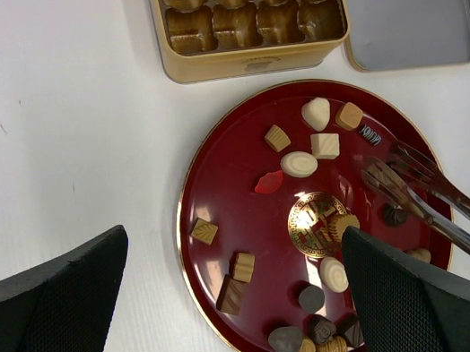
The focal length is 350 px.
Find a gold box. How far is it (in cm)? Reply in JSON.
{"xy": [221, 27], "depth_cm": 35.2}
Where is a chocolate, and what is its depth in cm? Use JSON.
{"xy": [322, 329], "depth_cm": 35.2}
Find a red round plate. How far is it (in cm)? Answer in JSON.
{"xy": [234, 157], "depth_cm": 35.8}
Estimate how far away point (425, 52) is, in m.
0.424
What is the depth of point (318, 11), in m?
0.358
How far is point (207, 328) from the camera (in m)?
0.345
